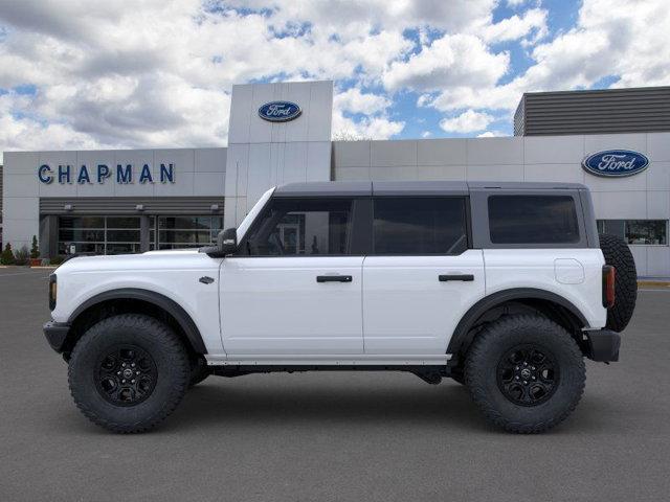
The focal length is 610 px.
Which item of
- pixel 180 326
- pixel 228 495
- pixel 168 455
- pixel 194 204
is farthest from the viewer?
pixel 194 204

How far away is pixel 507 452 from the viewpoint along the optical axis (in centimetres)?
434

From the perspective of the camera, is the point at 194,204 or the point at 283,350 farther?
the point at 194,204

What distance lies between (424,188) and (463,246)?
0.57 metres

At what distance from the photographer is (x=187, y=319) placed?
15.8 ft

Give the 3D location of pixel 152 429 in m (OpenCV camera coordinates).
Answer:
(-1.45, 1.41, 4.84)

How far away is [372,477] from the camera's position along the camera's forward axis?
12.6 ft

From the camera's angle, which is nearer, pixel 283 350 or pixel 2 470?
pixel 2 470

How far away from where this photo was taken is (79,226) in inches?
1346

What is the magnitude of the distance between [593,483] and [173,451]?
2.81 m

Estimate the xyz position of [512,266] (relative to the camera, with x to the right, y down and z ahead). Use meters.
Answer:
(1.39, 0.12, 4.79)

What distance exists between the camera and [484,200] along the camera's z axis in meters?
4.98

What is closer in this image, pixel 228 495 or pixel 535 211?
pixel 228 495

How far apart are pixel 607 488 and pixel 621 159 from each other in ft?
81.4

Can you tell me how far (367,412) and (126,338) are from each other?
217 centimetres

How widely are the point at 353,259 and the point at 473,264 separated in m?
0.94

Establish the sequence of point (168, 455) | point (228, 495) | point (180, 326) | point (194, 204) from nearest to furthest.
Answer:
1. point (228, 495)
2. point (168, 455)
3. point (180, 326)
4. point (194, 204)

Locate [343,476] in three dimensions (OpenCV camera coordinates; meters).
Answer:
(0.06, 1.42, 3.85)

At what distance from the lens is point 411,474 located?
3.89m

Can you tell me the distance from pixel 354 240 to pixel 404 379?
258cm

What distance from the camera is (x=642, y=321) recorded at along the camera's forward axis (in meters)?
11.9

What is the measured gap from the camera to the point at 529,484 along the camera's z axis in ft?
12.2

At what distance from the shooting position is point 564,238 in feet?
16.1
